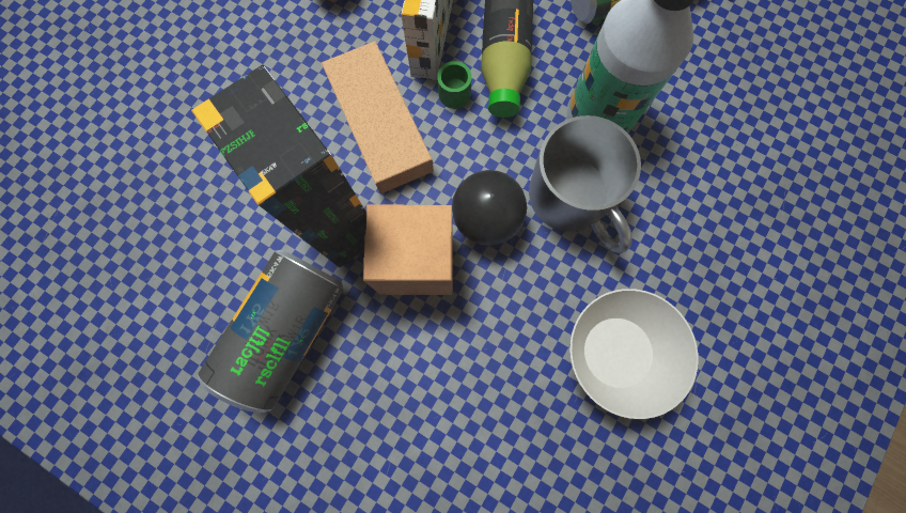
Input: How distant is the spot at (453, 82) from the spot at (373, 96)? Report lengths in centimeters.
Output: approx. 8.4 centimetres
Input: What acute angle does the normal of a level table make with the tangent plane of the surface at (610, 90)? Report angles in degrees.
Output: approx. 0°
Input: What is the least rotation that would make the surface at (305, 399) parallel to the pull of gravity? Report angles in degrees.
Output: approx. 90°
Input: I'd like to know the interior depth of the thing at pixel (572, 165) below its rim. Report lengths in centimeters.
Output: approx. 7.0 centimetres
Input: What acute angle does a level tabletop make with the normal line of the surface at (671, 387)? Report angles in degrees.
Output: approx. 28°
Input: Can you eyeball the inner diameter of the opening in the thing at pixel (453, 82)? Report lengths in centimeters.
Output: approx. 2.6 centimetres
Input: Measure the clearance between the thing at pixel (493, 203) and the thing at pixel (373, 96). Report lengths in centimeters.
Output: approx. 3.7 centimetres
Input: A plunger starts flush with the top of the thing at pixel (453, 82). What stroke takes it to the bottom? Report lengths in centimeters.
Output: approx. 2.3 centimetres
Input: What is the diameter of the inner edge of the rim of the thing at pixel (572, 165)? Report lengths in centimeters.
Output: approx. 7.6 centimetres
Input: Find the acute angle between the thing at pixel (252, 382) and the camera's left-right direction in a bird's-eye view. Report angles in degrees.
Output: approx. 62°
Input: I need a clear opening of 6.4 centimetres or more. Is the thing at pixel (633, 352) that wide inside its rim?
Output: yep
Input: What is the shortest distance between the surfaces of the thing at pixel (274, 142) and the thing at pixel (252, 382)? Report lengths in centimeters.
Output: approx. 1.2 centimetres
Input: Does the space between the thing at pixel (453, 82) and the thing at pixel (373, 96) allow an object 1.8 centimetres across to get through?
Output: yep
